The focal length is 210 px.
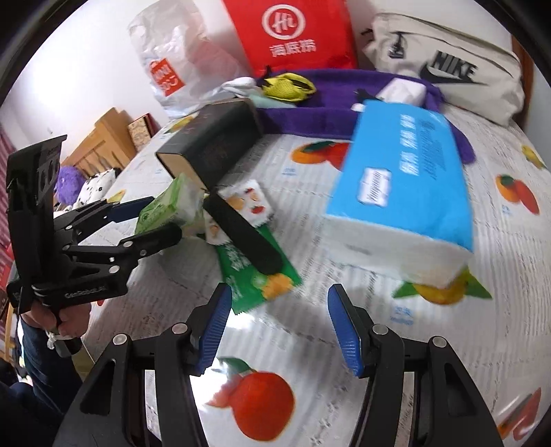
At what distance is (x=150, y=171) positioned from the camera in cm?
33.1

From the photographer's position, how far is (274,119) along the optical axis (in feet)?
0.825

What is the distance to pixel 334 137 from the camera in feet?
0.758

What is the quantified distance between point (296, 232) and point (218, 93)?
414 millimetres

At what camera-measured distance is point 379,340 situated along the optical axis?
6.7cm

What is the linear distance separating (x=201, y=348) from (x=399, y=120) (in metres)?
0.197

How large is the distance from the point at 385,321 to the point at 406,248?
0.052 metres

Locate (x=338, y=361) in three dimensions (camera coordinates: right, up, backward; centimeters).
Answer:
(3.6, -8.0, -11.1)

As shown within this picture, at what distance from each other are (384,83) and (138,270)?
1.566 feet

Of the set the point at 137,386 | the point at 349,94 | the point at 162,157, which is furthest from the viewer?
the point at 349,94

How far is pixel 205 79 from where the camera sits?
13.96 inches

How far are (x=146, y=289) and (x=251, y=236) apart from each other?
0.127m

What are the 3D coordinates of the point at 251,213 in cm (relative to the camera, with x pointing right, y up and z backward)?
(-2.7, 1.9, -19.6)

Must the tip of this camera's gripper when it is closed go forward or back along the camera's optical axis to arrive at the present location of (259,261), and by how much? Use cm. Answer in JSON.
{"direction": "forward", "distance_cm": 3.0}

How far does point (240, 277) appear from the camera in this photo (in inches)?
6.22

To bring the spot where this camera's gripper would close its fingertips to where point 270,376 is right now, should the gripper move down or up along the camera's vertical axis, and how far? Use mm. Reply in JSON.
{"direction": "down", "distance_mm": 57}

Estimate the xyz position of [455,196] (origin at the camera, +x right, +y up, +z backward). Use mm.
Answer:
(100, 22, -89)

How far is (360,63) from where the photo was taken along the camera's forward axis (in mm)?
345

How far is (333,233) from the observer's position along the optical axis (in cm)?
12.2

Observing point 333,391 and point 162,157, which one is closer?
point 333,391

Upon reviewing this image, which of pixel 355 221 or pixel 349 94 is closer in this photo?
pixel 355 221

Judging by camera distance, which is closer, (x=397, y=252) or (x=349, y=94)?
(x=397, y=252)

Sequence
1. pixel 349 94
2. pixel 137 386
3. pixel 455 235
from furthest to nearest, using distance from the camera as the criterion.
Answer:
1. pixel 349 94
2. pixel 455 235
3. pixel 137 386

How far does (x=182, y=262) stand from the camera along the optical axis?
0.187 m

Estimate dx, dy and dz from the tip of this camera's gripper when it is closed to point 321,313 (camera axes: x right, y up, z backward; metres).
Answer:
(0.027, -0.016, -0.002)

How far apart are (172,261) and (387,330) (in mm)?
193

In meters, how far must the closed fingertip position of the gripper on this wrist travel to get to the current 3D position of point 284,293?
0.018
